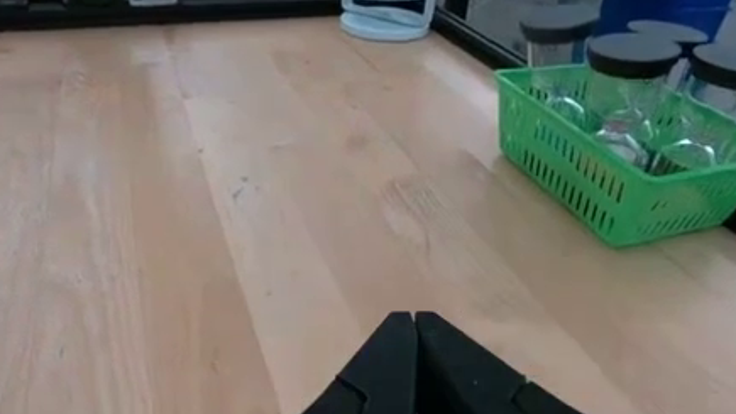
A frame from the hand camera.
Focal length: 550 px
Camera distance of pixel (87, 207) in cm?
32.0 centimetres

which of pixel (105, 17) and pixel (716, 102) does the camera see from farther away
pixel (105, 17)

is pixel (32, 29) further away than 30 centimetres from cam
yes

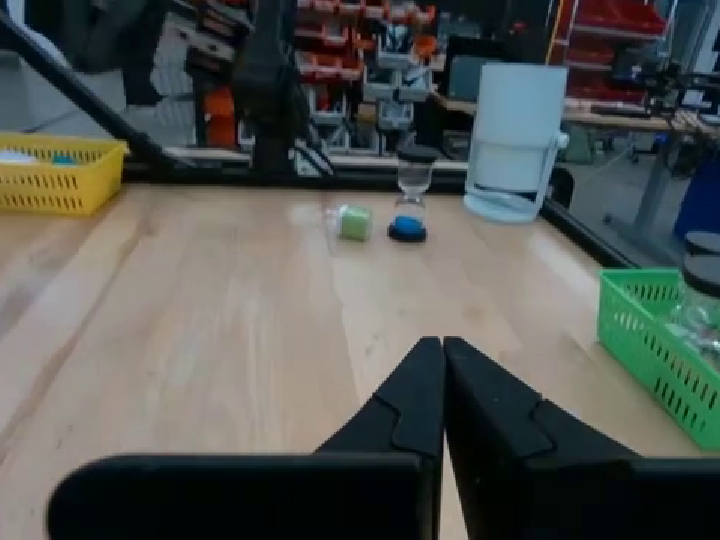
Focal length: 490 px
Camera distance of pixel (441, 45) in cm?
213.8 centimetres

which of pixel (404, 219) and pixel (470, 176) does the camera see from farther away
pixel (470, 176)

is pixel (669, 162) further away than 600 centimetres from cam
no

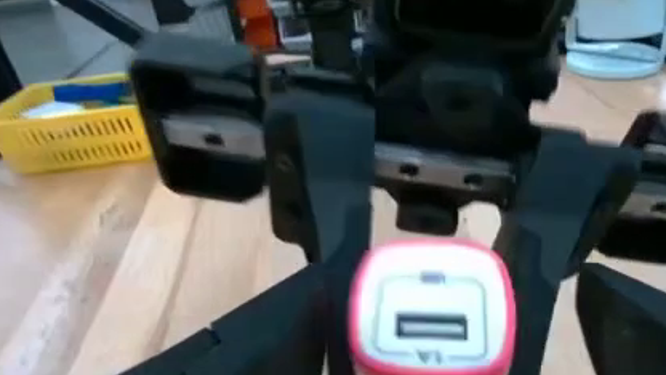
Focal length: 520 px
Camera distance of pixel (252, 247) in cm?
36.3 centimetres

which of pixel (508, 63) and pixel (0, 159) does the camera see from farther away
pixel (0, 159)

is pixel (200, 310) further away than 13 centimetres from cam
yes

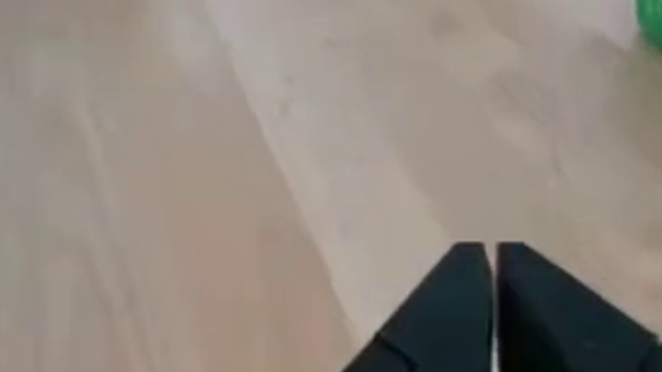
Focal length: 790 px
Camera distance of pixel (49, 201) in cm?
31.2 centimetres

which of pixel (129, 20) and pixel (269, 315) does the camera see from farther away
pixel (129, 20)

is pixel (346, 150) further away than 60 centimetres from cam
no

